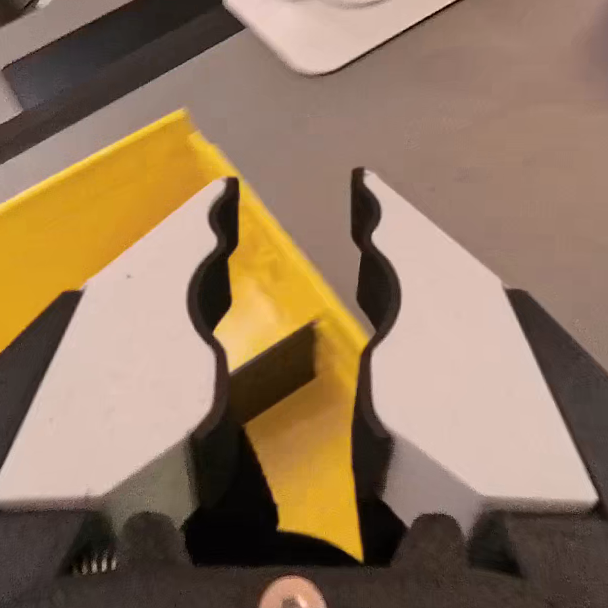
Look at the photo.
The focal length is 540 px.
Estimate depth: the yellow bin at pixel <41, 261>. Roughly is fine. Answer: About 0.32 m.
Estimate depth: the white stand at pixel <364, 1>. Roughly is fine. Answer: About 0.46 m.
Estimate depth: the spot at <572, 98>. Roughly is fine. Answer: About 0.40 m.
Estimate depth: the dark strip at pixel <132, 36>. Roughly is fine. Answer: About 0.49 m.
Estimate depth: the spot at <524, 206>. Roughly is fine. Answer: About 0.36 m.
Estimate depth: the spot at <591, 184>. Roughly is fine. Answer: About 0.37 m.
